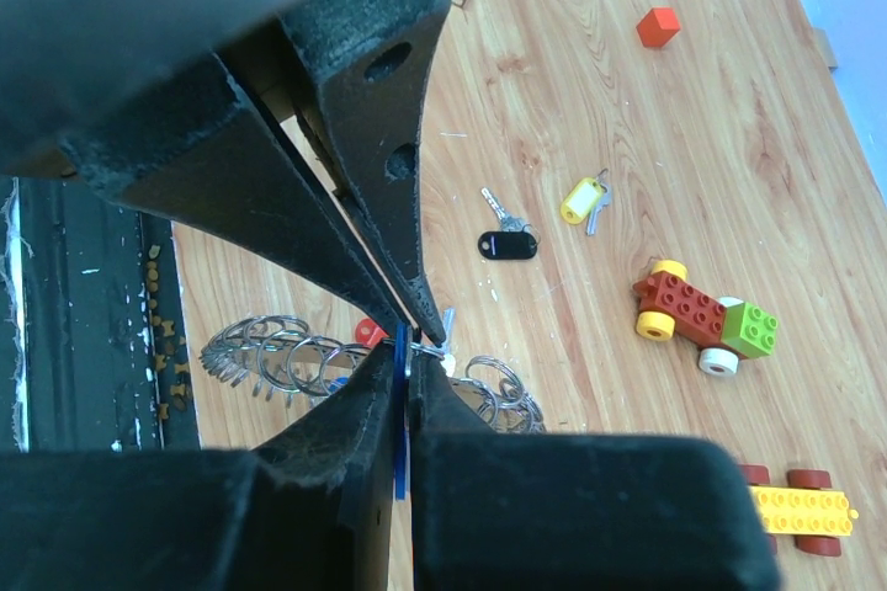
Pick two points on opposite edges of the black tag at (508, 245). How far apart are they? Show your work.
True span ~ 4.6 cm
Opposite edges: (478, 245), (536, 245)
Span in pixels = 536 - 478 = 58 px
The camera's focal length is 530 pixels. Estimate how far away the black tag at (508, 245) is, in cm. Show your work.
Depth = focal length * true span / span in pixels = 530 * 4.6 / 58 = 42.0 cm
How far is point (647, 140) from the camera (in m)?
0.480
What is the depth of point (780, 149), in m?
0.535
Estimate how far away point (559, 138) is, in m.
0.448
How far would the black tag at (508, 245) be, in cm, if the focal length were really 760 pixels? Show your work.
Depth = focal length * true span / span in pixels = 760 * 4.6 / 58 = 60.3 cm
